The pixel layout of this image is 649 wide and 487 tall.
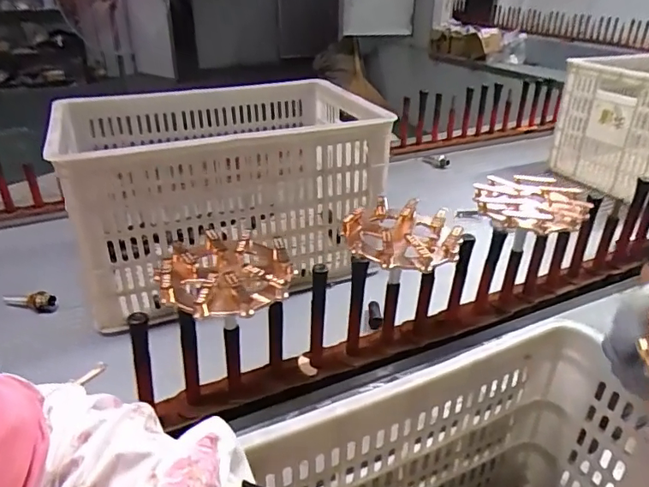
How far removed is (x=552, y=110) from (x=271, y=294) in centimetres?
130.5

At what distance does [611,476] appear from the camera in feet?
1.84

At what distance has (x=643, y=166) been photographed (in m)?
1.04

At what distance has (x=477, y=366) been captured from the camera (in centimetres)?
51.7

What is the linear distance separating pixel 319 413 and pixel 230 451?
14.0 cm

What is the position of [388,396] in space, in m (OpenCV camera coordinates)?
(0.060, 0.144, 0.474)

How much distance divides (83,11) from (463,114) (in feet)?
6.67

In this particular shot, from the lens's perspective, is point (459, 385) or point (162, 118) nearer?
point (459, 385)

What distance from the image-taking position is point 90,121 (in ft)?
2.50

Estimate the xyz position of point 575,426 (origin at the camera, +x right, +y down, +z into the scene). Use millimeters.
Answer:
(295, 215, 592)

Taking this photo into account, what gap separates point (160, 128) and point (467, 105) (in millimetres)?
902

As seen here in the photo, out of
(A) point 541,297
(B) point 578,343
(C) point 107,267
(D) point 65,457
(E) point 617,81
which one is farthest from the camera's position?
(E) point 617,81

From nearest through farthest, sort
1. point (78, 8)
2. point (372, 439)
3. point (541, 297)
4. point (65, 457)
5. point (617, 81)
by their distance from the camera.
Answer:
point (65, 457) → point (372, 439) → point (541, 297) → point (617, 81) → point (78, 8)

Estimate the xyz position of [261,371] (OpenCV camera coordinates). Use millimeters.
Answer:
(-77, 156, 615)

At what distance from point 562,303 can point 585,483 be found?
25.3cm

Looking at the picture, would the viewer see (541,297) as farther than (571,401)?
Yes

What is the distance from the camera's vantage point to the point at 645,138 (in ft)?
3.35

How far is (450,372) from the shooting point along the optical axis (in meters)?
0.50

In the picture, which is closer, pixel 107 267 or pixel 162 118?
pixel 107 267

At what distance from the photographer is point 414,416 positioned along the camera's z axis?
50.2 cm

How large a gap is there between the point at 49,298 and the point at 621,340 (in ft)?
2.30

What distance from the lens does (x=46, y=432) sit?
0.30 meters

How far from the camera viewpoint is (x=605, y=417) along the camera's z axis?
0.56 meters
